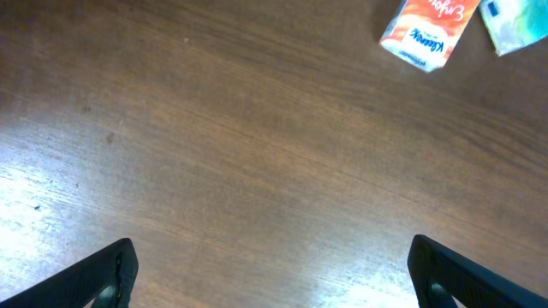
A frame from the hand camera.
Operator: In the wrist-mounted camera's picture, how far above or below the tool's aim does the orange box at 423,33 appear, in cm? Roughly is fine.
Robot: Should be 6 cm up.
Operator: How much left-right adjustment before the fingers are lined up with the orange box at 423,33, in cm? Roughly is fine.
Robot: 12 cm right, more or less.
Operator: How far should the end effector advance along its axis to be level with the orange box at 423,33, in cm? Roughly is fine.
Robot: Close to 18 cm.
